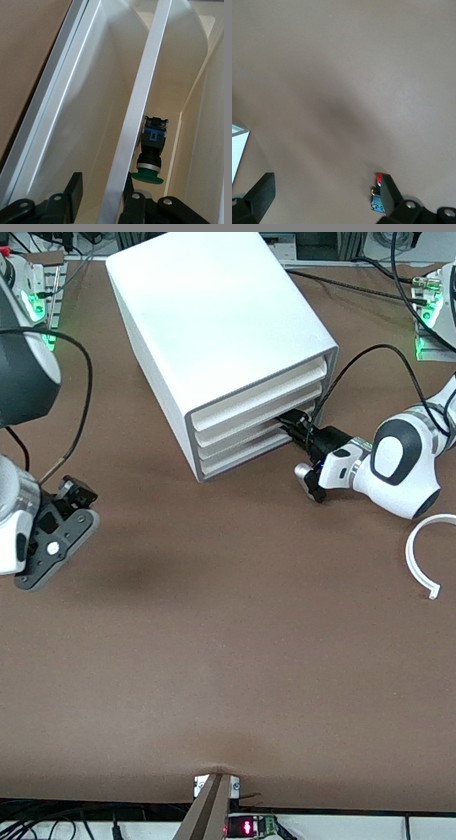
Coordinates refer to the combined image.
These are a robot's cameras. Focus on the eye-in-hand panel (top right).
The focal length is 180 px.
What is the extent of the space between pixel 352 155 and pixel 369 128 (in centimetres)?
7.4

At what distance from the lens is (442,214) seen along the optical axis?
0.095 m

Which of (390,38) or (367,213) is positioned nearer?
(390,38)

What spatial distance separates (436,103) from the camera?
0.383m

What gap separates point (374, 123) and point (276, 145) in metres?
0.241

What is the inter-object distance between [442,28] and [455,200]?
14.58 inches

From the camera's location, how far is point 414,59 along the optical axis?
14.94 inches

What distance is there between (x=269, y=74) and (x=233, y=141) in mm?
168

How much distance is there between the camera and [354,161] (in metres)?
0.416

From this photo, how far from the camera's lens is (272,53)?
16.34 inches

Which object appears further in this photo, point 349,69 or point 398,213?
point 349,69

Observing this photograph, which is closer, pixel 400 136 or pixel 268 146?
pixel 400 136

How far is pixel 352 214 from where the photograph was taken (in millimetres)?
429

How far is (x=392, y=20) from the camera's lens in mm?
377

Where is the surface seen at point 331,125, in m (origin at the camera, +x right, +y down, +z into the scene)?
(-0.028, 0.032, 0.414)

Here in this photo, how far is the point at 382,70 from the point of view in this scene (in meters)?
0.389

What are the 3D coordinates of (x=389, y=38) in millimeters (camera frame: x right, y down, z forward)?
(96, -154, 381)
